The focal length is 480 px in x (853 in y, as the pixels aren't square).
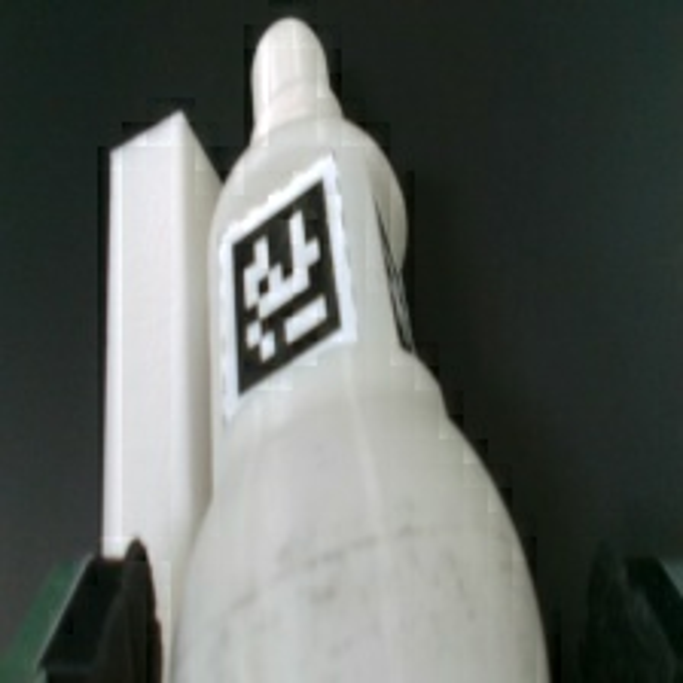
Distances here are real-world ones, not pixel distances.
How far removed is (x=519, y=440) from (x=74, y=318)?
0.445 ft

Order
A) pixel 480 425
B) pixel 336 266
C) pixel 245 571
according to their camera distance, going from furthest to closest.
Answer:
pixel 480 425
pixel 336 266
pixel 245 571

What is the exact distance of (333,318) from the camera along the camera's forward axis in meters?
0.082

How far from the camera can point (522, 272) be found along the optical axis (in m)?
0.118

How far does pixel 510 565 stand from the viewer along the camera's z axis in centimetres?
6.7

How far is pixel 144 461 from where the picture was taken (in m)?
0.102

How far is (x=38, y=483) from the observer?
146mm

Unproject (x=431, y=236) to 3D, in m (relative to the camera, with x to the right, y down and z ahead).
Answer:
(0.022, -0.015, 0.127)

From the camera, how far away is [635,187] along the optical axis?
115mm

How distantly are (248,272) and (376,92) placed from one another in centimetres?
6.5

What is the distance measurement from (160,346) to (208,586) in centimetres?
4.9

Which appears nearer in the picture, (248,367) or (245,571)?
(245,571)

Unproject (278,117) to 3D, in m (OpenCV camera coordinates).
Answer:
(-0.016, -0.028, 0.111)

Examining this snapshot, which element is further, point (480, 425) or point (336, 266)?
point (480, 425)

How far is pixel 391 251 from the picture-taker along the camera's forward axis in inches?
4.09

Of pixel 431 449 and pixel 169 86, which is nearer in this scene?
pixel 431 449

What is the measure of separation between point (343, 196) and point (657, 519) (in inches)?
2.96

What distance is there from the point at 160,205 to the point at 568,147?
101 millimetres

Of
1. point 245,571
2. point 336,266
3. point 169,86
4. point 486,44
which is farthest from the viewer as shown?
point 169,86

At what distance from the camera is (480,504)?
0.223 feet

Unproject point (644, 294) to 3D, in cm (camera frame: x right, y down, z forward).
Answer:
(6.8, -0.5, 11.0)

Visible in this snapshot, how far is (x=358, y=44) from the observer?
146 millimetres
